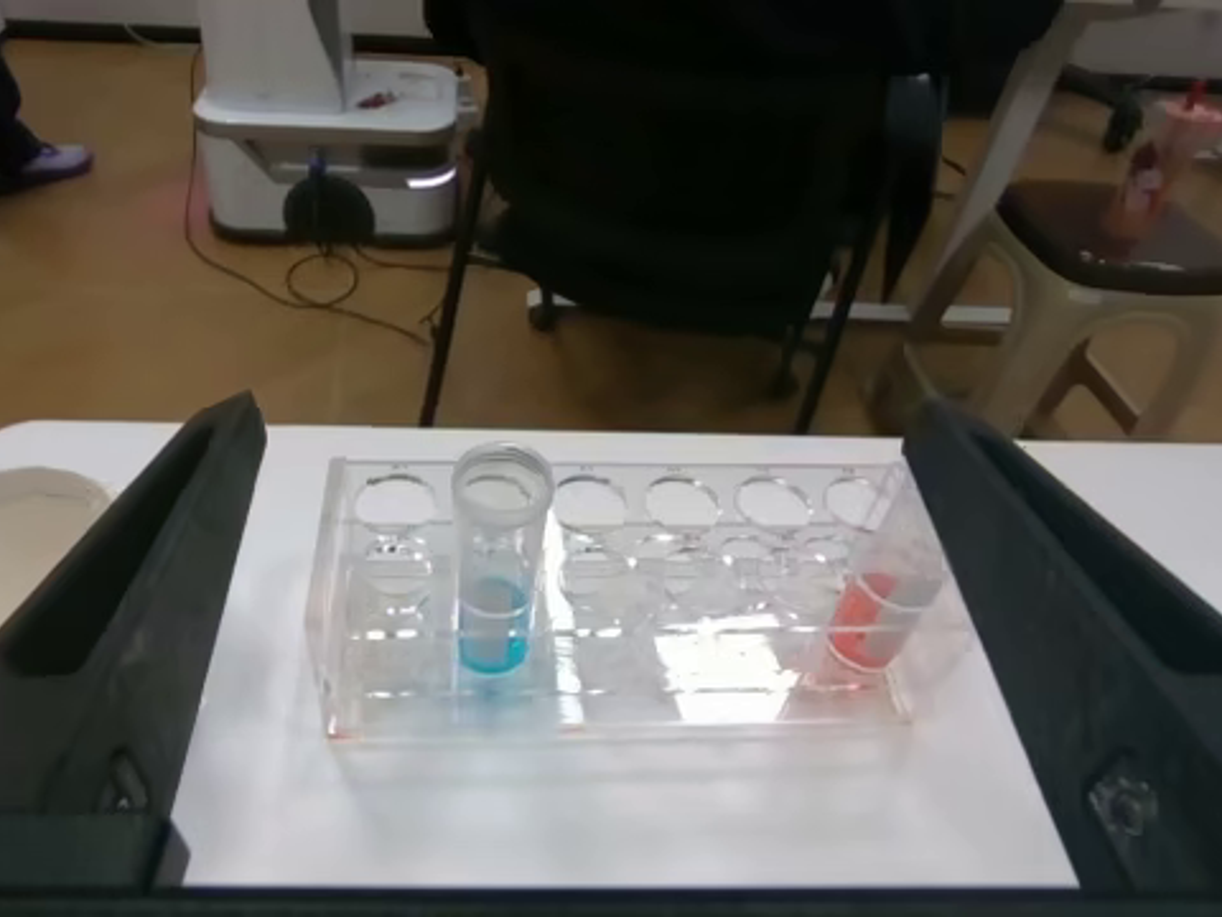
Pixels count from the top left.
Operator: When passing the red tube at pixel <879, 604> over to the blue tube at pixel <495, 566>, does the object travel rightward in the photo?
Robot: no
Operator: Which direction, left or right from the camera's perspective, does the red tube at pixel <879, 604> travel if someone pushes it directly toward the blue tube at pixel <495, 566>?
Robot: left
